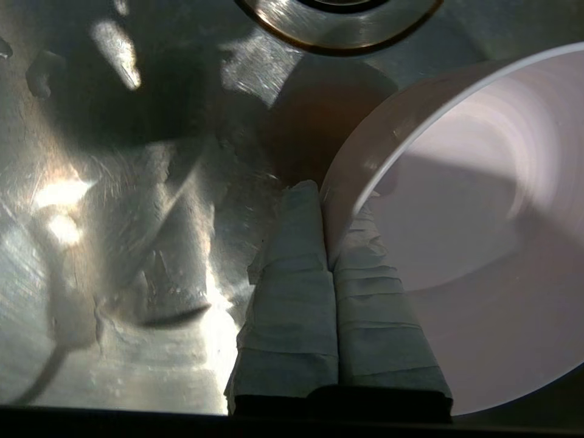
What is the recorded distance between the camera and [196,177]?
19.9cm

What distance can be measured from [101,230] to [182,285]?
0.163ft

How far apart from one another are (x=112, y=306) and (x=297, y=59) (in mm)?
160

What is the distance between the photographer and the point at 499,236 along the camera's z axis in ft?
0.588

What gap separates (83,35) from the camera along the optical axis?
16.3 centimetres

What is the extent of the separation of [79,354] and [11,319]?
3.8 cm

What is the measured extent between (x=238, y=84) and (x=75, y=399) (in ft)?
0.621

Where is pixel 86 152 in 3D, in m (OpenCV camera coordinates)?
(-0.095, -0.031, 0.179)

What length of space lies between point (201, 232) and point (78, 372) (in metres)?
0.101

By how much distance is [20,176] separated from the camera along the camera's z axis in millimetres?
174

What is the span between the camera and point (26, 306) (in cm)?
19.1

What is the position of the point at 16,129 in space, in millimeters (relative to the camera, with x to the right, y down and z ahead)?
(-120, -39, 166)

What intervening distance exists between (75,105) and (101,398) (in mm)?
155

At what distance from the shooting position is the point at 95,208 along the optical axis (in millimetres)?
189

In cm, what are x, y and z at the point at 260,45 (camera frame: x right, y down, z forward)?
(-1.6, -8.4, 19.0)

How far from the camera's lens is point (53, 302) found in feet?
0.640

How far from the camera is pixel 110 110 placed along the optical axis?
0.176m

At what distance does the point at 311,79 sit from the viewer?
20.1 cm
